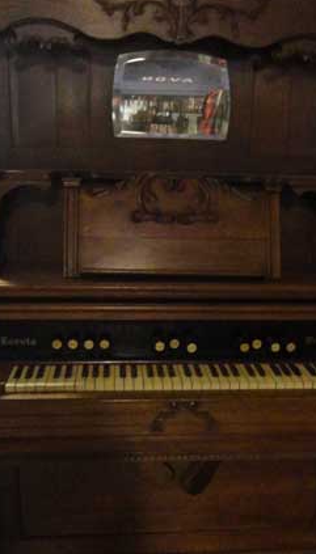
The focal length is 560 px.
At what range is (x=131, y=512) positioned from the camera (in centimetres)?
177

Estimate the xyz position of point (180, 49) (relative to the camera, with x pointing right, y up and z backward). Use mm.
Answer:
(70, 699, -1765)

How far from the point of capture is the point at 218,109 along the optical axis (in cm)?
181

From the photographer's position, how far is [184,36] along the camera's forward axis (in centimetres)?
161

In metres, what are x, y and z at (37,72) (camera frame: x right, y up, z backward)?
(-0.36, 0.62, -1.75)

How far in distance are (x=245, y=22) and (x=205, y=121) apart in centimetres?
31

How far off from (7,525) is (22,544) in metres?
0.08

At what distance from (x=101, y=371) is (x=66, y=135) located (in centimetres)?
76

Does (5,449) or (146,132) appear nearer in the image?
(5,449)

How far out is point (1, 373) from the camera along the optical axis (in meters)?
1.49

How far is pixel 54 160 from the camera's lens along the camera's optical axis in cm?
180

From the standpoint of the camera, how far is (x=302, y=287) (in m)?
1.57

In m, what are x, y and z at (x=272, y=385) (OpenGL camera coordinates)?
(0.31, -0.29, -1.48)

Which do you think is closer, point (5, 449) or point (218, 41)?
point (5, 449)

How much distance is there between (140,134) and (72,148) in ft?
0.72

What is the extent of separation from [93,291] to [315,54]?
97cm

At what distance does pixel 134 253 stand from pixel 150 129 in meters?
0.44

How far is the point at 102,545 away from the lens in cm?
178

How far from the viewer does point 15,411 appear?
1396mm

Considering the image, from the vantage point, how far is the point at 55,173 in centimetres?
161
